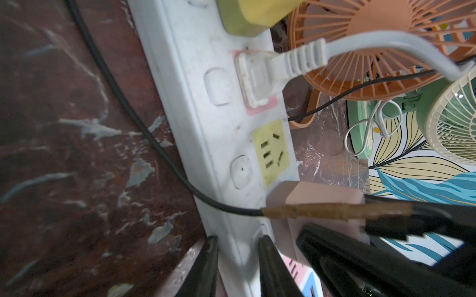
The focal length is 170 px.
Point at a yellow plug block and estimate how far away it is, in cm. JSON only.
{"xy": [268, 135], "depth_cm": 10.8}
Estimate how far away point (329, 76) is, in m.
0.17
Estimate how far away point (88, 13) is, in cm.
7.2
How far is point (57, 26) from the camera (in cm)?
6.5
